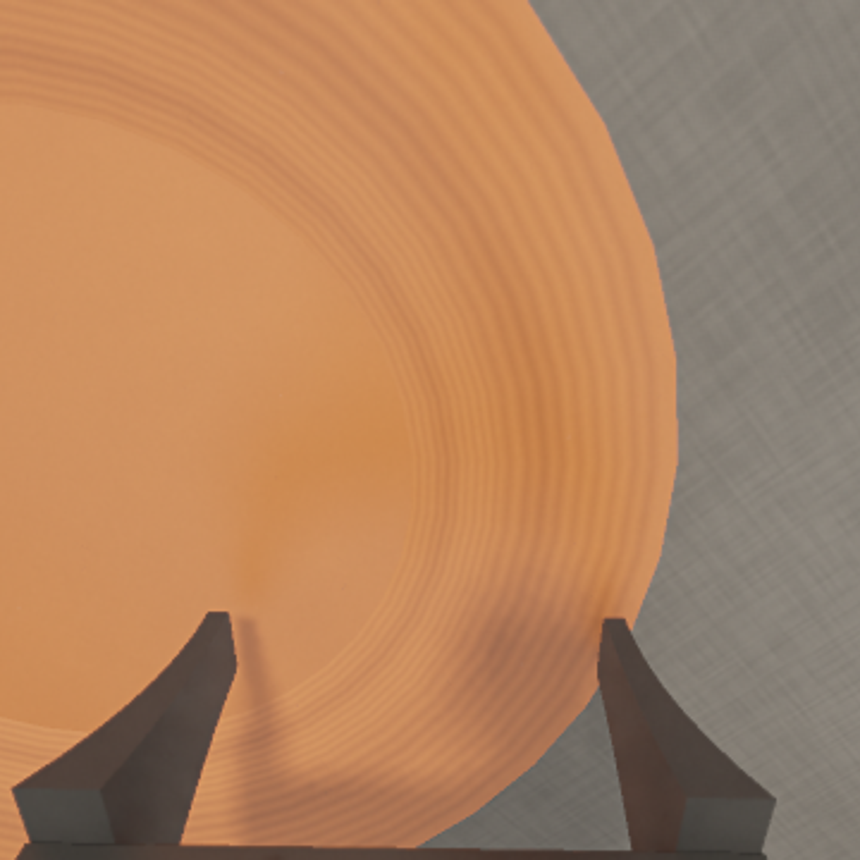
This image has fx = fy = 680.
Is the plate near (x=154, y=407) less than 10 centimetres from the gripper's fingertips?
yep
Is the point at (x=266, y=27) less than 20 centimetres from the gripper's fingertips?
yep
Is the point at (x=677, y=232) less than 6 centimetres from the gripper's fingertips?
nope
